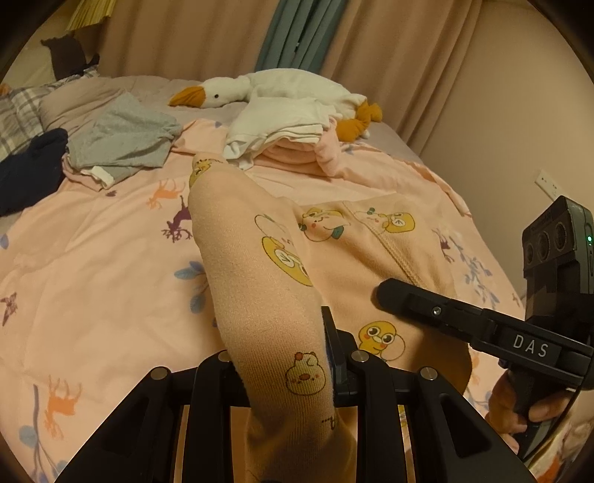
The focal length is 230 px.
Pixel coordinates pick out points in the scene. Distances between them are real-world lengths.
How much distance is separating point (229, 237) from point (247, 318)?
1.36 inches

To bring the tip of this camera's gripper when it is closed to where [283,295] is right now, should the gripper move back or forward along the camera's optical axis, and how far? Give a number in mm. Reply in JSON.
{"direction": "back", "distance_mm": 56}

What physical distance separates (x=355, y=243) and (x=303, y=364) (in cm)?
9.7

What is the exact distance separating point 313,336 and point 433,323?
7.8 cm

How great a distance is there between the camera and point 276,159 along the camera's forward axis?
0.51 meters

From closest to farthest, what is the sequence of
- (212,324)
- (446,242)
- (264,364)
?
(264,364), (212,324), (446,242)

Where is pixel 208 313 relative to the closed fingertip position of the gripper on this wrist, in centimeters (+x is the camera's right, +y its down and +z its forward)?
(-10.0, 3.2, 10.7)

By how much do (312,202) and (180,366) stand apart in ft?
1.26

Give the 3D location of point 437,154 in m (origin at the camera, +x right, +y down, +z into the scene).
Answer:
(0.974, -0.690, 1.249)

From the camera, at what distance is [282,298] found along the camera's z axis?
0.242 feet

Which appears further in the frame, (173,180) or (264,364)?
(173,180)

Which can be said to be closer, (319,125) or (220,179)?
(220,179)

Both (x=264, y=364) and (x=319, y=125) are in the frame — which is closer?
(x=264, y=364)

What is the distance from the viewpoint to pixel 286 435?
0.198 feet

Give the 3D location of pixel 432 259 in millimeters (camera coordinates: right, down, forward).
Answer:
(88, 4, 129)

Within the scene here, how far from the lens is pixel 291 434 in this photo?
0.197ft

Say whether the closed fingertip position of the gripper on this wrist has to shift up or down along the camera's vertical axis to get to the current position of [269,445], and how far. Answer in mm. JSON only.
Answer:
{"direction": "down", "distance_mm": 35}

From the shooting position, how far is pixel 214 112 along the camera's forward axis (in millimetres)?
611

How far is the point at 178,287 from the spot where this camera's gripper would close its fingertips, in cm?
18.4

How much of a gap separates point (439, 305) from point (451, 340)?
0.03 metres

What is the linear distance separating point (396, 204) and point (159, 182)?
1.254 ft

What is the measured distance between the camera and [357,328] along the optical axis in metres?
0.12

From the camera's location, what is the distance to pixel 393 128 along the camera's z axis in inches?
49.34

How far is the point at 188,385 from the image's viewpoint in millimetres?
64

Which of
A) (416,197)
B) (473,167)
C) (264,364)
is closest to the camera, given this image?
(264,364)

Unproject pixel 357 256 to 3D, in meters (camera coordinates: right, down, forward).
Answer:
(0.039, 0.002, 0.144)

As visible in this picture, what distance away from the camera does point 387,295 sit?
0.12 meters
